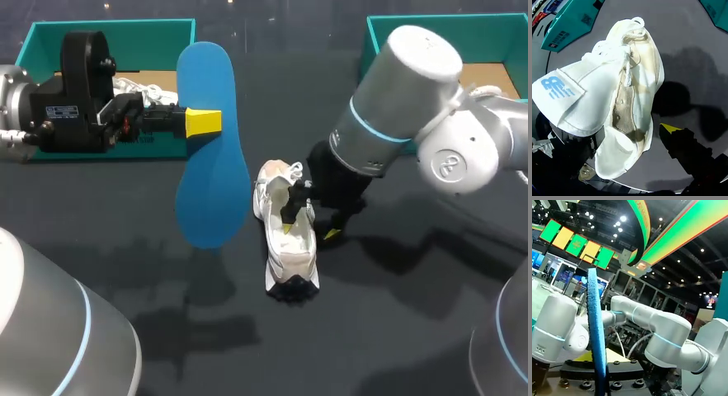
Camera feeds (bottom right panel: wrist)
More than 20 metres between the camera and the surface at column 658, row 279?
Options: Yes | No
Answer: No
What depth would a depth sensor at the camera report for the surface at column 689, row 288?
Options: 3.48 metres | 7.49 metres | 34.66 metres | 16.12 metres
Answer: 7.49 metres
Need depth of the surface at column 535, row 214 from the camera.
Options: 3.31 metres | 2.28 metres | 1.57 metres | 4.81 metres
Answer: 4.81 metres
